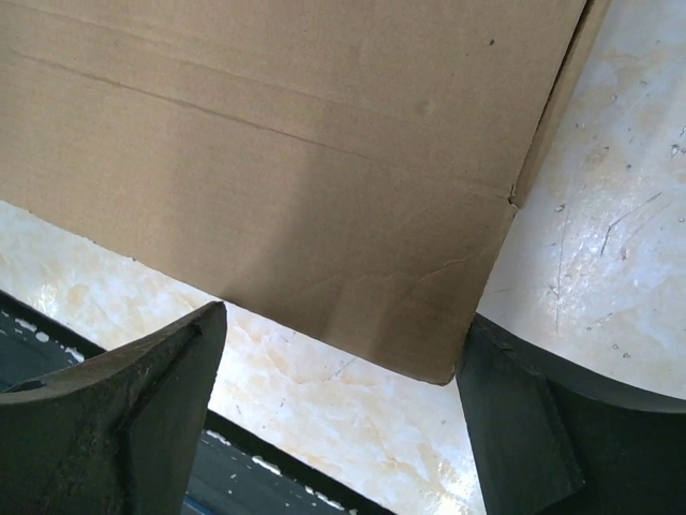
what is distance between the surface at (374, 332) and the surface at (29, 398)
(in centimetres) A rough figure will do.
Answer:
Around 9 centimetres
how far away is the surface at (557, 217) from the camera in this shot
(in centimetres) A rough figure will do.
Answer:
Around 17 centimetres
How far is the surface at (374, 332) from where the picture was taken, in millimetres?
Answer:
Around 130 millimetres
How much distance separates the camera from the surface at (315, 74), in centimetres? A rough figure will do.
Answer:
Around 12 centimetres
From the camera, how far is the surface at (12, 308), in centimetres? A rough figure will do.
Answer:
Around 31 centimetres
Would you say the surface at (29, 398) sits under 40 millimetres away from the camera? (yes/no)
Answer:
No
